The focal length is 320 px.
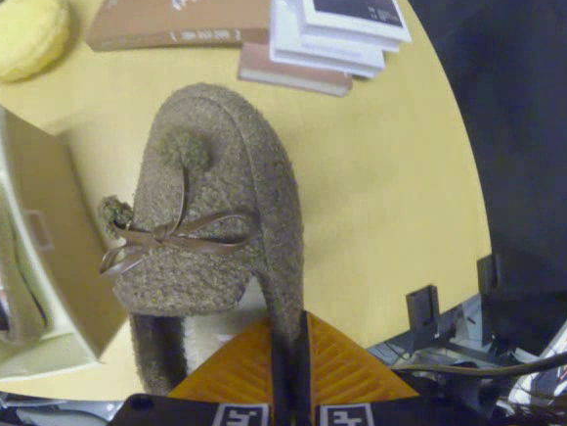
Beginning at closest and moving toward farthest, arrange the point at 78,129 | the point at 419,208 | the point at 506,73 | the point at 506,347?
the point at 78,129 → the point at 419,208 → the point at 506,73 → the point at 506,347

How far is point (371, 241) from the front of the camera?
439mm

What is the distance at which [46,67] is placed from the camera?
335 mm

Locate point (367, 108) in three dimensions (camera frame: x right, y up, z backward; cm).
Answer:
(12.9, 18.6, -46.2)

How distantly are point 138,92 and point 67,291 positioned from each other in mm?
310

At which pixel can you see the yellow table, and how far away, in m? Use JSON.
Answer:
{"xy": [387, 184], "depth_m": 0.455}

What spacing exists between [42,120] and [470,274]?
0.733 meters

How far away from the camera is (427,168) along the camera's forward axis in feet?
1.560

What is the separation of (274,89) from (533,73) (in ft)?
2.440

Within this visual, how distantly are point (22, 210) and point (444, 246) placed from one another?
54.5 cm

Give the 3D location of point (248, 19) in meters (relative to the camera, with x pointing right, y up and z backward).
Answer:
(-0.049, 0.288, -0.345)

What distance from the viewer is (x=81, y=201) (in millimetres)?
345

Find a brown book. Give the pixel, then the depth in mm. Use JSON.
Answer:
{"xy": [187, 8], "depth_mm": 339}

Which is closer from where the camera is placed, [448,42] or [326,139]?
[326,139]

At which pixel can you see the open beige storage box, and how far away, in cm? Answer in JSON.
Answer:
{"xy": [55, 222], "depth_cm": 24.3}

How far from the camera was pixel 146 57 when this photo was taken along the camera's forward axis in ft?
1.248

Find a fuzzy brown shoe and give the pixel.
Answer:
[211,213]

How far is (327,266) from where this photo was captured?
1.378 ft

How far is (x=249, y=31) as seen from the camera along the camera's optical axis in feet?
1.156

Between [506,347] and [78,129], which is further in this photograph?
[506,347]

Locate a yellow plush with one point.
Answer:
(22, 32)

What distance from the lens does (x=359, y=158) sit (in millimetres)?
449
